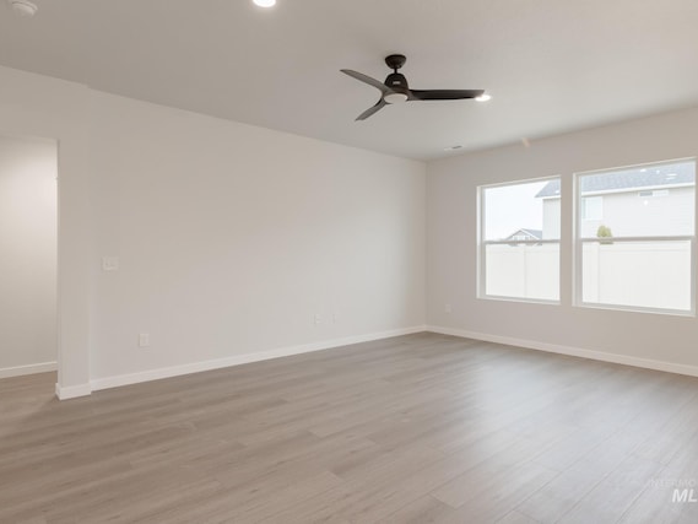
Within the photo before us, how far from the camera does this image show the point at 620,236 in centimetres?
490

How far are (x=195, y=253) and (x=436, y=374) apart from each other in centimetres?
282

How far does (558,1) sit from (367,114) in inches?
62.6

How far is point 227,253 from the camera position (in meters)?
4.67

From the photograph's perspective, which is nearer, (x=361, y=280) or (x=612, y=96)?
(x=612, y=96)

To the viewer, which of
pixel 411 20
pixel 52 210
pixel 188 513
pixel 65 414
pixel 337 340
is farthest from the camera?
pixel 337 340

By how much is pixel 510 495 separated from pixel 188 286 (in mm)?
3495

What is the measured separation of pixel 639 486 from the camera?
2.23 m

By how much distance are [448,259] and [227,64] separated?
4405 mm

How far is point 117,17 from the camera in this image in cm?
265

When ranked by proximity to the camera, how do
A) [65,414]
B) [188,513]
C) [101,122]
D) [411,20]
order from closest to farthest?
1. [188,513]
2. [411,20]
3. [65,414]
4. [101,122]

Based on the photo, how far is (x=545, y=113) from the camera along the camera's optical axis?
444cm

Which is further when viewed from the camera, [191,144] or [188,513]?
[191,144]

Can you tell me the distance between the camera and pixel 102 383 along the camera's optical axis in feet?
12.6

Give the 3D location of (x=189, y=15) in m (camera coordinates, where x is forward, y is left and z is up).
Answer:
(2.62, 1.00, 1.55)

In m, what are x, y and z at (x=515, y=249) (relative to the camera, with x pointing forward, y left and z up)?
(5.92, -2.35, 0.17)

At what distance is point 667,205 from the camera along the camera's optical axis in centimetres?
457

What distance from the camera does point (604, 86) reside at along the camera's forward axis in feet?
12.2

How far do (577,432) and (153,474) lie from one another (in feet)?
8.97

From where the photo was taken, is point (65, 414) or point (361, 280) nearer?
point (65, 414)

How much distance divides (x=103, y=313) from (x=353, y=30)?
10.7 feet

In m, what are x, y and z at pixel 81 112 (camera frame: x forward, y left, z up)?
(3.65, 2.34, 1.31)

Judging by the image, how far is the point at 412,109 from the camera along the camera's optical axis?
4282mm
